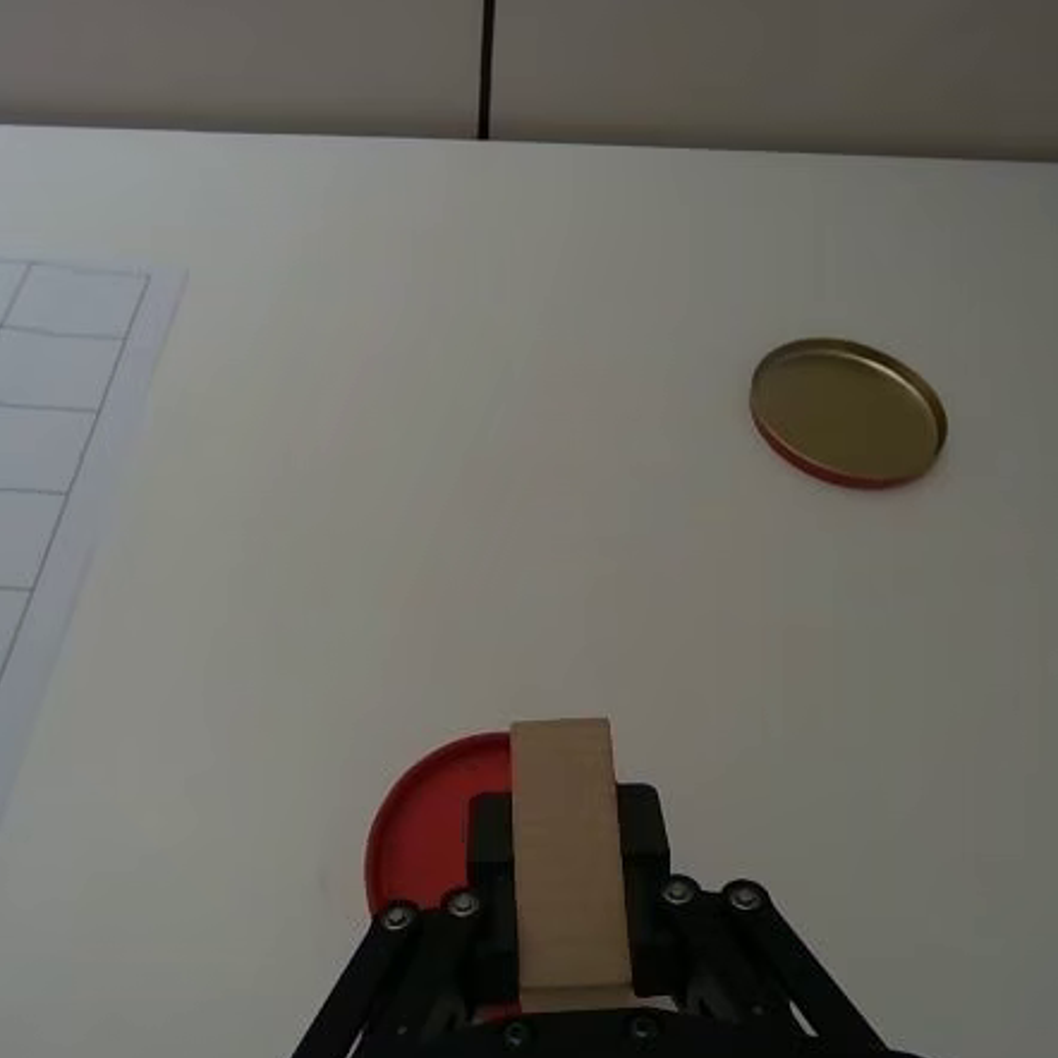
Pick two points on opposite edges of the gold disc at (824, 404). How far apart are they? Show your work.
Real size ≈ 6.9 cm
Edge pixels: (752, 376), (941, 451)
Apparent size = √((941 − 752)² + (451 − 376)²) = 203 px
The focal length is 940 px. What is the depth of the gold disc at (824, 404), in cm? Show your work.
Distance = focal length × real size / apparent size = 940 × 6.9 / 203 = 32.0 cm
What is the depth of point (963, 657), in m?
0.29
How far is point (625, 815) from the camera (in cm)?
17.4
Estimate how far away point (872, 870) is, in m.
0.25
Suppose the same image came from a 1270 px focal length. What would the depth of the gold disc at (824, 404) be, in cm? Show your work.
Distance = focal length × real size / apparent size = 1270 × 6.9 / 203 = 43.2 cm
